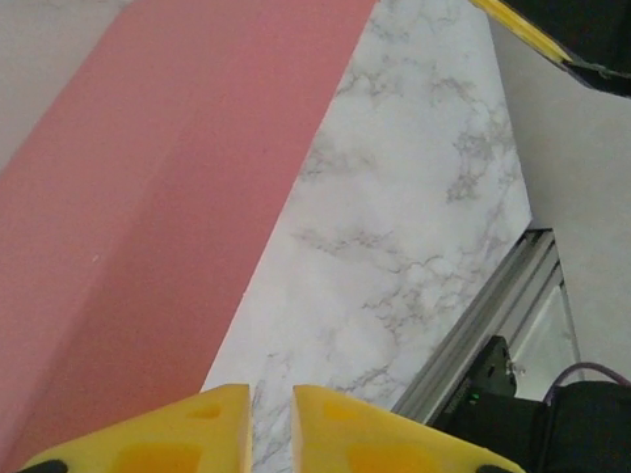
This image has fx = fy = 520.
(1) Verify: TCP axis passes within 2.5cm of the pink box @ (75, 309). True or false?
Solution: False.
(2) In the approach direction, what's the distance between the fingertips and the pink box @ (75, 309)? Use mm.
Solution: Approx. 6mm.
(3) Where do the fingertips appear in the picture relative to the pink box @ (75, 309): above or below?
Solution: Below.
